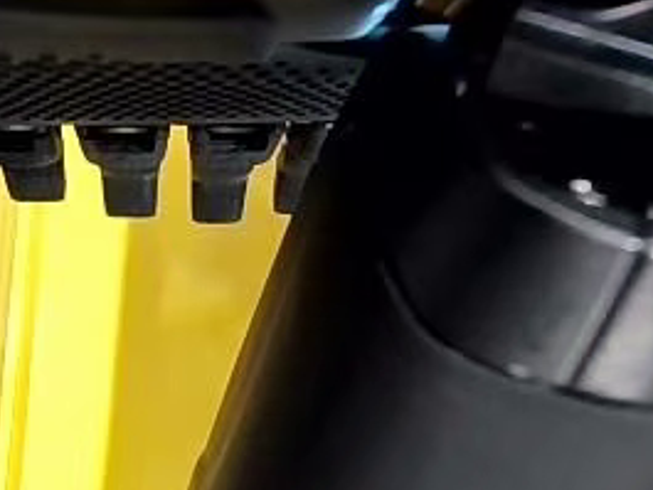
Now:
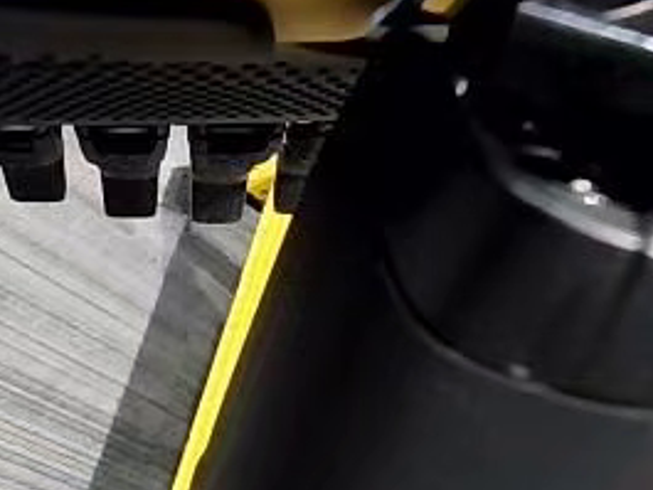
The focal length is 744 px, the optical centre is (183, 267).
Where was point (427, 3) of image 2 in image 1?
on the gripper
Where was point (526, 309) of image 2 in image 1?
on the gripper
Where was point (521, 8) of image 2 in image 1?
on the gripper
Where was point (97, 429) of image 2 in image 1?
out of view
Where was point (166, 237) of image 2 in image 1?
out of view
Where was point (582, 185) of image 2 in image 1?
on the gripper
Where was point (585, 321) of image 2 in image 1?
on the gripper
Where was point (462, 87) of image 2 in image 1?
on the gripper
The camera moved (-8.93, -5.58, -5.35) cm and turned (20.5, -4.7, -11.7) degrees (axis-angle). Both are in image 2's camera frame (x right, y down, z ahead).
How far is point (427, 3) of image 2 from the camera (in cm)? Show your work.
Match in image 1: it moves with the camera, so can't triangulate
Estimated depth ≈ 6.4 cm
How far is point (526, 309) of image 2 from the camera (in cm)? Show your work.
Match in image 1: it moves with the camera, so can't triangulate
Estimated depth ≈ 6.4 cm
